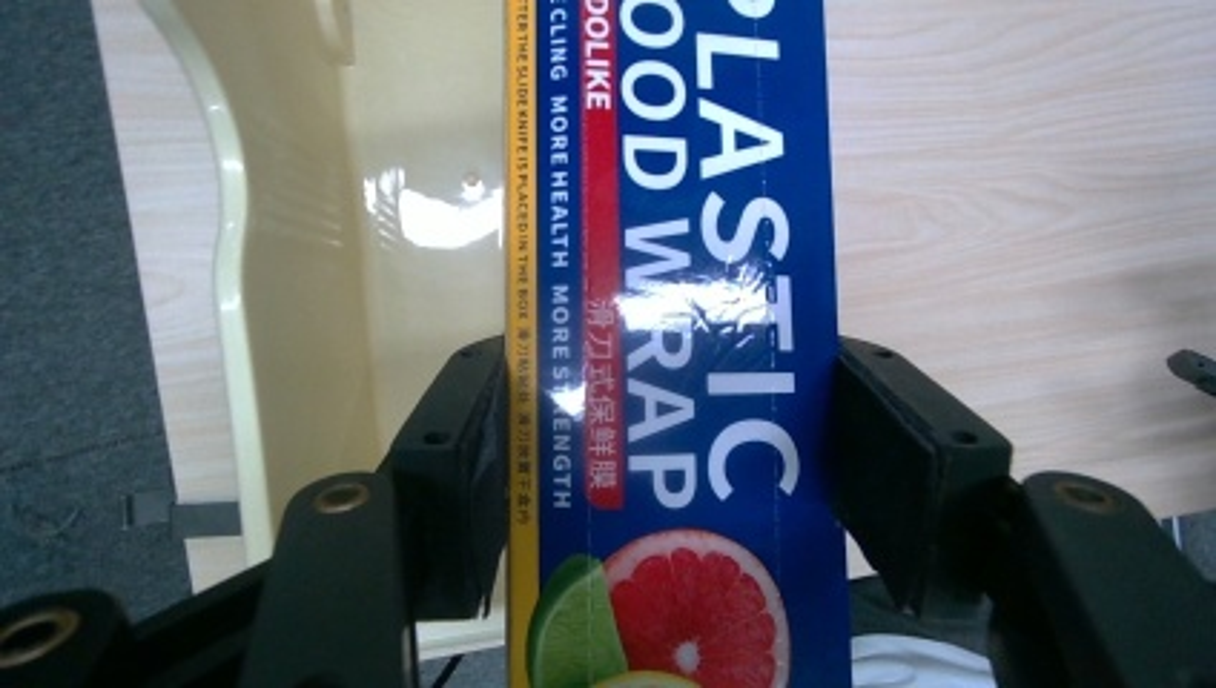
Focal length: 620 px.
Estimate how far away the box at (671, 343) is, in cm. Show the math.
Real size: about 5.0 cm
Opposite edges: (510, 344), (837, 342)
Size in the image = sqrt((837 - 510)^2 + (344 - 342)^2) = 327 px
Depth = focal length * real size / size in the image = 620 * 5.0 / 327 = 9.5 cm
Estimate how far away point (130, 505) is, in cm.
38.3
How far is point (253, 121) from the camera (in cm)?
24.6
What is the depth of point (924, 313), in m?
0.430
